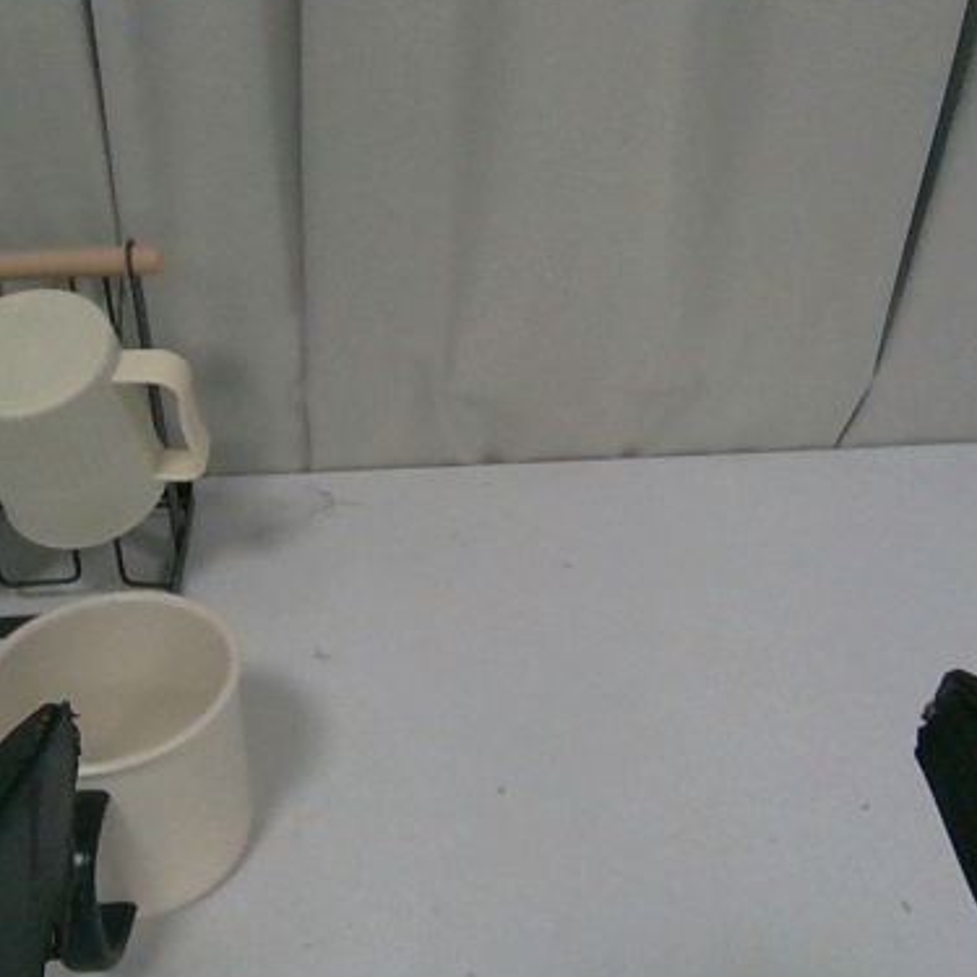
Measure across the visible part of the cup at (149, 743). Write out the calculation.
Actual span: about 11.7 cm
Opposite edges: (52, 611), (235, 858)
Span in pixels = sqrt((235 - 52)^2 + (858 - 611)^2) = 307 px
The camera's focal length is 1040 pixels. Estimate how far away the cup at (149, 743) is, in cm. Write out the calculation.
Distance from the camera = focal length * actual span / span in pixels = 1040 * 11.7 / 307 = 39.6 cm
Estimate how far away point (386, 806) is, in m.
0.429
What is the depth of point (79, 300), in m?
0.454
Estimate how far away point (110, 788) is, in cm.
33.6
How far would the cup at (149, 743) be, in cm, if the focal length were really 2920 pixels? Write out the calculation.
Distance from the camera = focal length * actual span / span in pixels = 2920 * 11.7 / 307 = 111.3 cm
